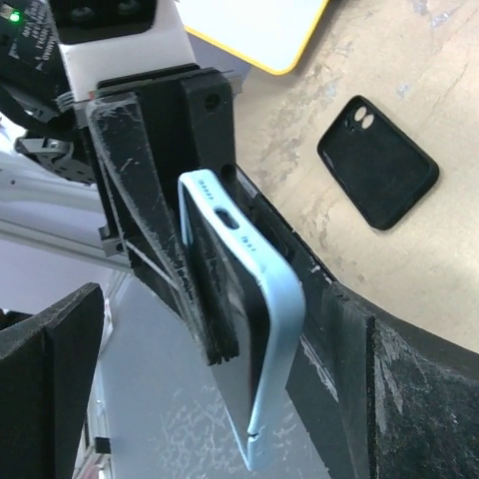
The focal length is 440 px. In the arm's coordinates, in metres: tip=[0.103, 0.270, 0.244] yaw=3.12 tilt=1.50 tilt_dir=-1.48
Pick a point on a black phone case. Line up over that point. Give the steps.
Black phone case: pixel (384, 170)
Going straight down, the gripper lands at: (228, 295)
Gap right in the picture ≈ -0.059 m (as if seen from straight overhead; perspective puts the point's pixel right of the landing spot)
Gap up in the picture ≈ 0.203 m
Picture right, in the arm's axes = (cos(yaw), sin(yaw)) = (cos(3.12), sin(3.12)) = (-1.000, 0.022)
Picture up, in the arm's axes = (-sin(yaw), cos(yaw)) = (-0.022, -1.000)
Move = gap right × picture right + gap up × picture up = -0.059 × (-1.000, 0.022) + 0.203 × (-0.022, -1.000) = (0.055, -0.204) m
New position = tip + move = (0.103, 0.270) + (0.055, -0.204) = (0.158, 0.066) m
Length of the move = √(0.055² + (-0.204)²) = 0.211 m
Lined up to begin with (within 0.02 m)? 0.211 ≥ 0.02, so no
